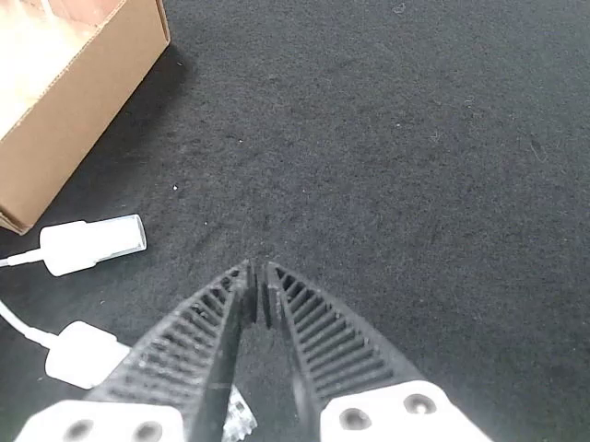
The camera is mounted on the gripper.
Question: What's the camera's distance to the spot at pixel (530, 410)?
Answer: 20.9 cm.

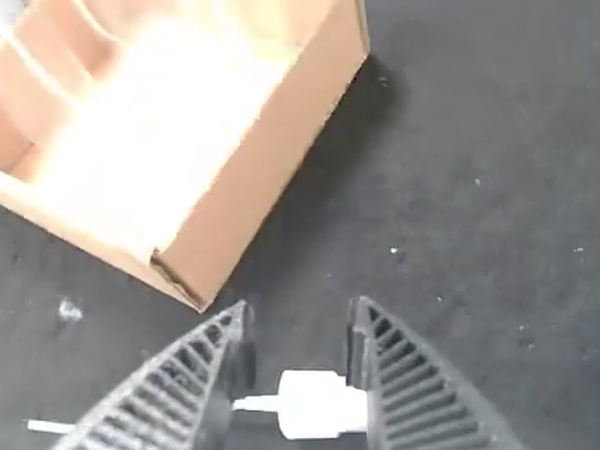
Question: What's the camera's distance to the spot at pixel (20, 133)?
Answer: 32.6 cm.

